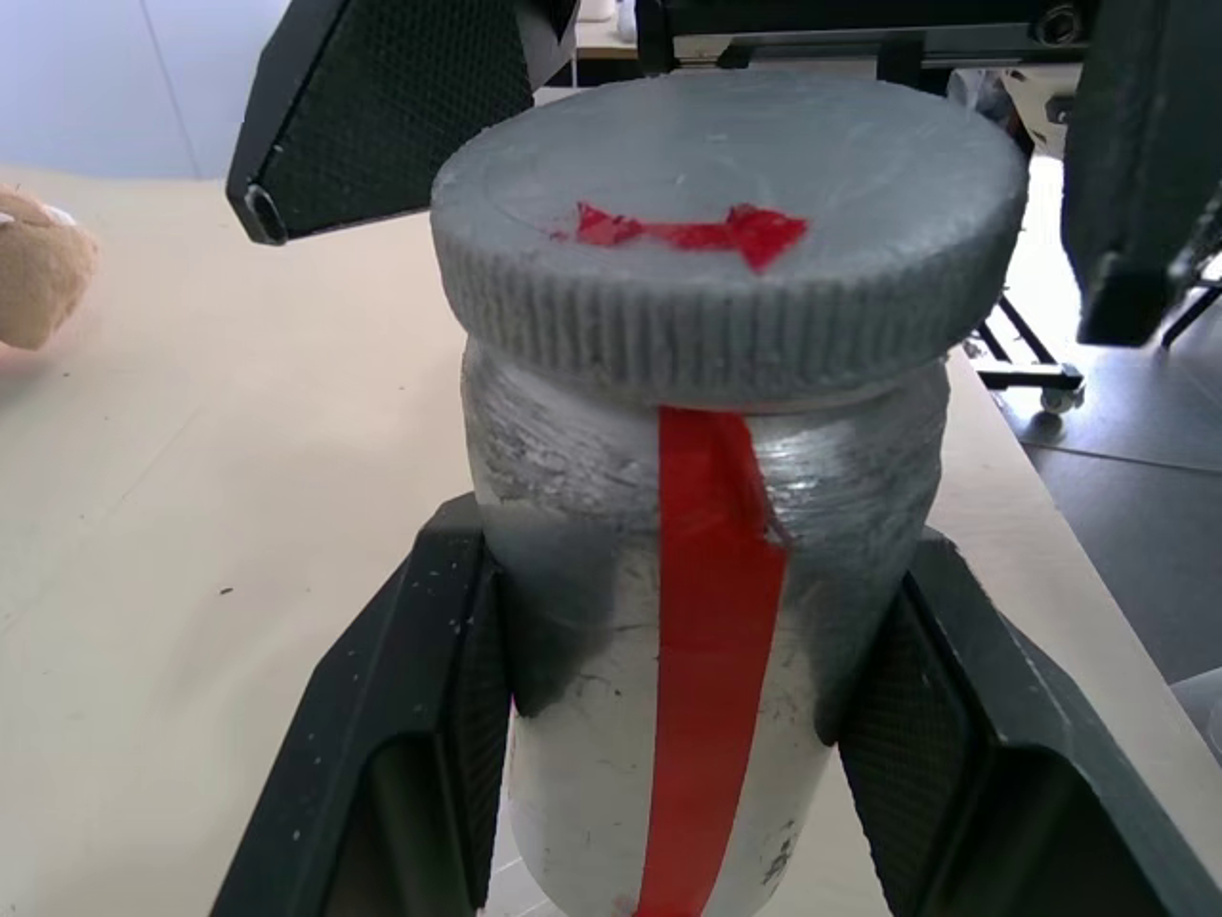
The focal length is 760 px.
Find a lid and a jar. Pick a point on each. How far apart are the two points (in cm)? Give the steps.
Lid: pixel (726, 230), depth ≈ 5.4 cm
Jar: pixel (695, 633), depth ≈ 6.2 cm
Offset in the image plane ≈ 3.1 cm
Depth offset = 6.2 - 5.4 = 0.8 cm
Distance = sqrt(offset in the image plane^2 + depth offset^2) = sqrt(3.1^2 + 0.8^2) = 3.2 cm
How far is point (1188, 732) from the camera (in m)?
0.243
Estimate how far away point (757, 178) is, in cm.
6.0
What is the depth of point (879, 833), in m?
0.073
